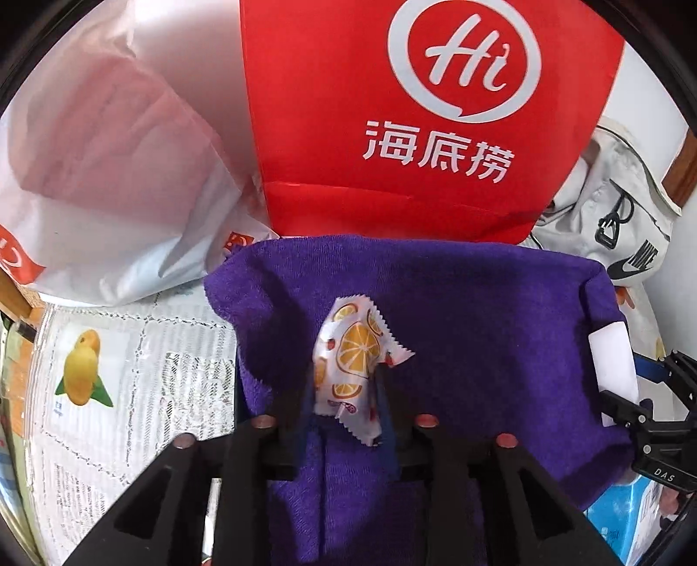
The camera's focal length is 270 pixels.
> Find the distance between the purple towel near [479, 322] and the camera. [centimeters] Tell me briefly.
Depth: 17.7 cm.
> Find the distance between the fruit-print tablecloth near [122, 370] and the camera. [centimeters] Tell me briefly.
Depth: 13.7 cm.
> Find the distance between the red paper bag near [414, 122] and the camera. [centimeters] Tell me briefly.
Depth: 11.8 cm.
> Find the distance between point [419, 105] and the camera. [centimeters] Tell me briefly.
Depth: 10.8 cm.
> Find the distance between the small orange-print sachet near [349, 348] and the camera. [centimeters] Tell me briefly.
Depth: 11.7 cm.
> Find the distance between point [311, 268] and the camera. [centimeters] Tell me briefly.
Depth: 15.9 cm.
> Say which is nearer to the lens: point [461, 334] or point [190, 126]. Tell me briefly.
Point [190, 126], it seems.
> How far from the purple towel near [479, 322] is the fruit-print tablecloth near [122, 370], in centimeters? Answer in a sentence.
That's roughly 26.1 cm.
